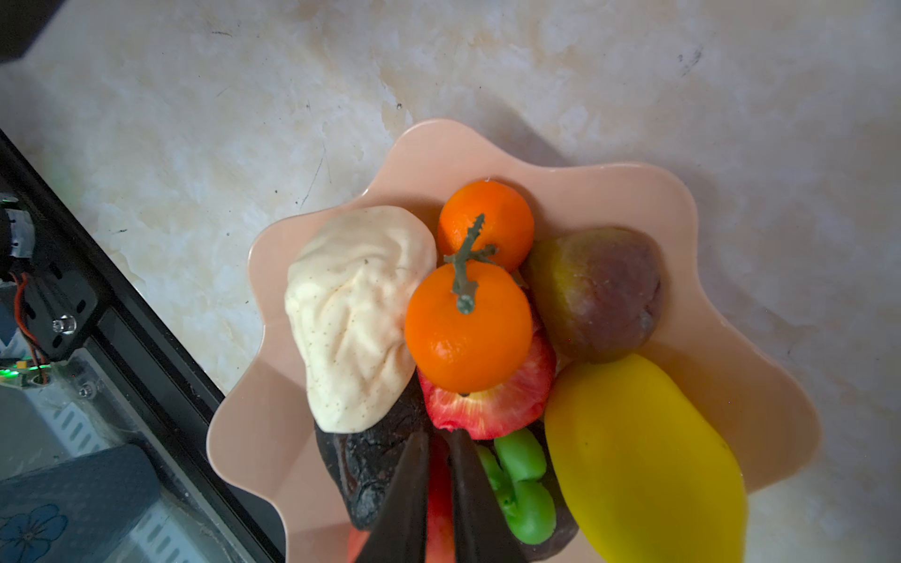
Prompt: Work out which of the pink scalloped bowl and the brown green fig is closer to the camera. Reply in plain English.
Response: Closer: the brown green fig

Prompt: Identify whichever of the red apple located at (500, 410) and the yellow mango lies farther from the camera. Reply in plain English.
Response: The farther one is the red apple.

